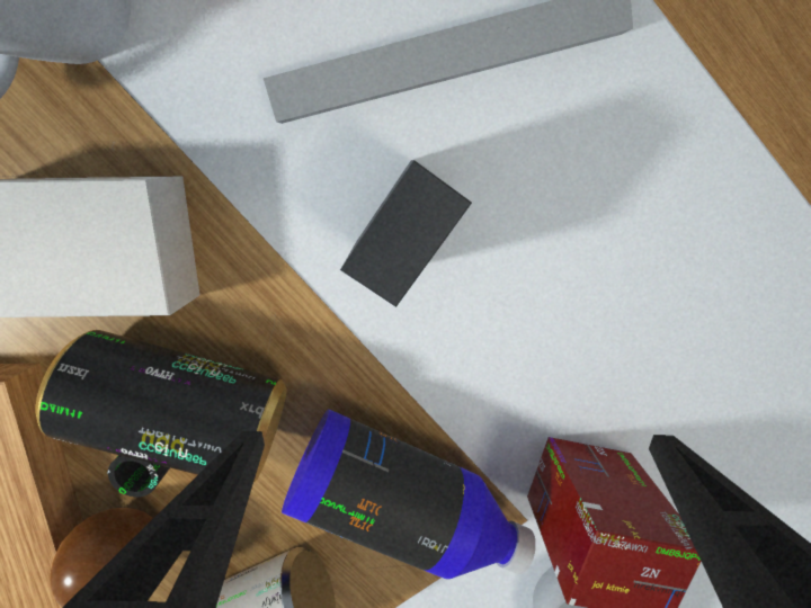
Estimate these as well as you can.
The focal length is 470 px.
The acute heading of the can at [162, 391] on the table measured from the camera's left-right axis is 17 degrees.
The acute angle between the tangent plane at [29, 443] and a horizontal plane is 89 degrees.
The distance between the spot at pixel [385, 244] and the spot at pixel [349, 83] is 10.3 centimeters.
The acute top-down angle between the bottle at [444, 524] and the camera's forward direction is 62 degrees.
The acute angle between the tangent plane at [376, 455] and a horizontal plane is 68 degrees.
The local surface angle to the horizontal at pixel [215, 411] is 41 degrees.
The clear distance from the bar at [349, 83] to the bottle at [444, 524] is 17.4 centimeters.
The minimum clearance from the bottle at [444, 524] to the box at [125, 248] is 10.8 centimeters.
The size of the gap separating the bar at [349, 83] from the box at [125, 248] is 6.7 centimeters.
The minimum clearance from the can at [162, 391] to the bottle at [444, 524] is 2.1 centimeters.
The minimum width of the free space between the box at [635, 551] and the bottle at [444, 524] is 0.4 centimeters.
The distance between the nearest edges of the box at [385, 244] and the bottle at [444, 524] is 9.5 centimeters.
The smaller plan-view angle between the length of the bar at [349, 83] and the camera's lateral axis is 14 degrees.
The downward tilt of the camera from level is 73 degrees.
